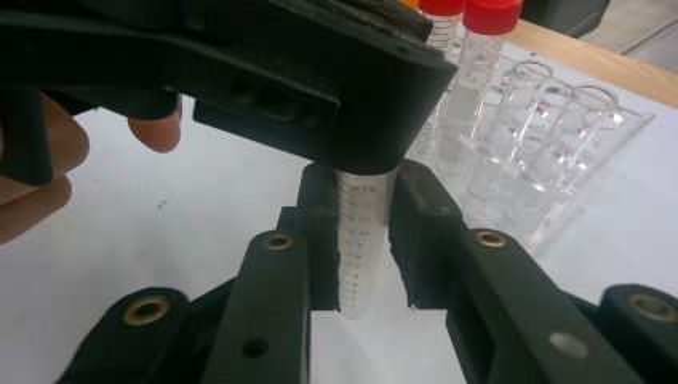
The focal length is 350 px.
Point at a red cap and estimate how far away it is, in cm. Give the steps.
Pixel: (490, 21)
Opposite edges: (464, 17), (518, 17)
Size in the image = 518 − 464 = 54 px
Real size ≈ 2.0 cm
Depth = focal length × real size / size in the image = 350 × 2.0 / 54 = 13.0 cm
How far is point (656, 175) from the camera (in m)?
0.238
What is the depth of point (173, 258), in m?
0.212
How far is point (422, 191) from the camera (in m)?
0.082
